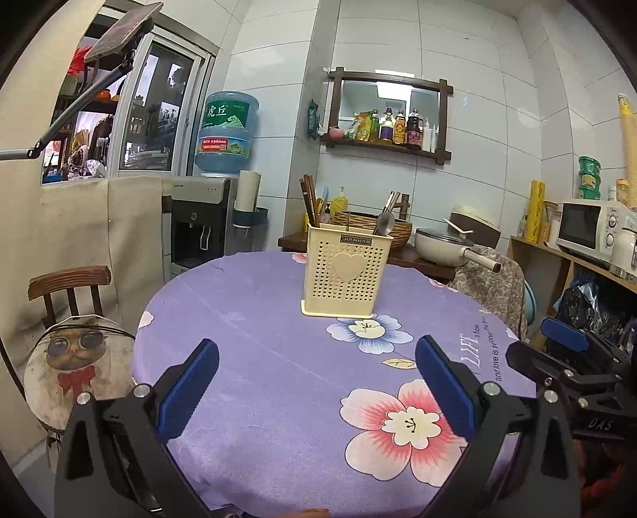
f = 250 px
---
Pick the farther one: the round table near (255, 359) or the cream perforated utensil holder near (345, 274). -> cream perforated utensil holder
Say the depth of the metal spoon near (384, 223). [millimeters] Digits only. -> 431
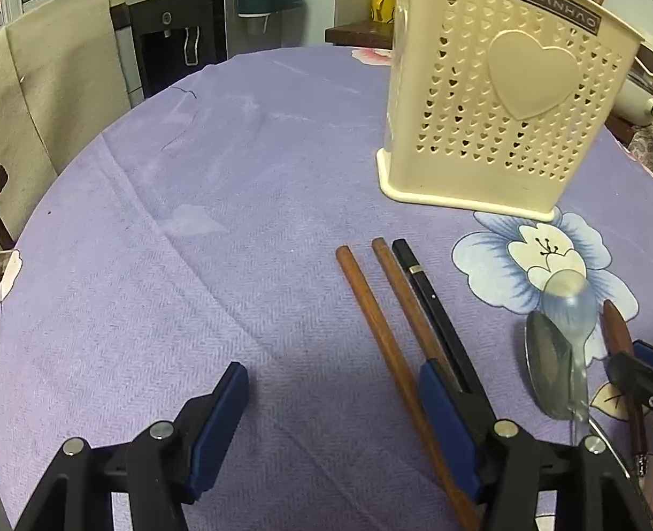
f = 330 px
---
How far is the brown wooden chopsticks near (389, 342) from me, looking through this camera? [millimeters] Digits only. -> 135
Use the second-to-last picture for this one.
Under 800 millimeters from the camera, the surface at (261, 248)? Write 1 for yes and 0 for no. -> 0
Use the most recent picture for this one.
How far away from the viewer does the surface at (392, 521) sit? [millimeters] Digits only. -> 89
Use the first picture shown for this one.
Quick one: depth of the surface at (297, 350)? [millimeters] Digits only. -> 326
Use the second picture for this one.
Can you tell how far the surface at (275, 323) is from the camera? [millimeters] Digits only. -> 141
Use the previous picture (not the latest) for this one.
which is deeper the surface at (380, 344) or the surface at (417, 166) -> surface at (417, 166)
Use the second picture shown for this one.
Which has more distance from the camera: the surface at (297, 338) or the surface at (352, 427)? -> surface at (297, 338)
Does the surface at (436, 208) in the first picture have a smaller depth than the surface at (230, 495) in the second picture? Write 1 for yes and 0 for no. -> 0
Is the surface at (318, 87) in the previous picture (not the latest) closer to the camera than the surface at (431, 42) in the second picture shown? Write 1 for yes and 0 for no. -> 0
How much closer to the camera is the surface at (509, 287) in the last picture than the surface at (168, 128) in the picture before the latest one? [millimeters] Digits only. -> 753
